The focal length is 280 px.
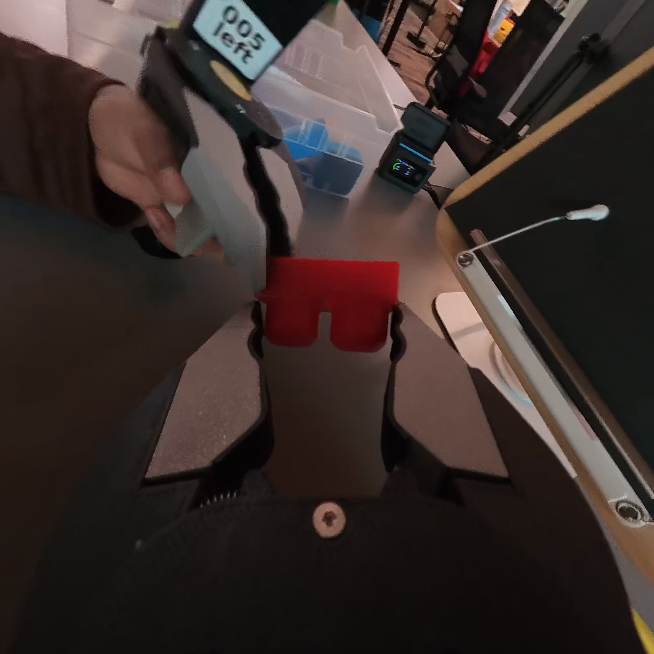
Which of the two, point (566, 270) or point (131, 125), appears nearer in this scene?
point (131, 125)

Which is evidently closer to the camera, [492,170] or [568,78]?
[492,170]

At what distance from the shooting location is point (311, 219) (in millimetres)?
330

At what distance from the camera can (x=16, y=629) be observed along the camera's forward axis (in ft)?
0.381

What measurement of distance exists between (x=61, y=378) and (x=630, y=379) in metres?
0.358

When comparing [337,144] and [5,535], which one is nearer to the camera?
[5,535]

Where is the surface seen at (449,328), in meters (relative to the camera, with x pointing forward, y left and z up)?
(0.321, -0.141, -0.001)

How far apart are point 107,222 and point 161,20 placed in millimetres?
311

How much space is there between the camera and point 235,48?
16.7 cm

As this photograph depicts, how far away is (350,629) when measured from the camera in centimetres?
3.8

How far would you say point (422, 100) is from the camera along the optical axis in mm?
3286

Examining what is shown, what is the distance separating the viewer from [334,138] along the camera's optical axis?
0.302 meters

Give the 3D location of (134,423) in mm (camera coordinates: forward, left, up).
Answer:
(71, 49, -25)

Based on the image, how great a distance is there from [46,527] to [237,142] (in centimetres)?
21.3

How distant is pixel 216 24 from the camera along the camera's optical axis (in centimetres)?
15.5

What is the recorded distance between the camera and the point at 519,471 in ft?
0.202

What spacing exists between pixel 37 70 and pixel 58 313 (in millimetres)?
150

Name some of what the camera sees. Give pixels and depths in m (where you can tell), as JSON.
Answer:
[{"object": "monitor", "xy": [571, 247], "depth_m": 0.208}, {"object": "lit screen", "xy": [403, 168], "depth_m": 0.422}, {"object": "red two-stud brick", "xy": [330, 283], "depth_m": 0.120}, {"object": "clear plastic bin", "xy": [330, 114]}]
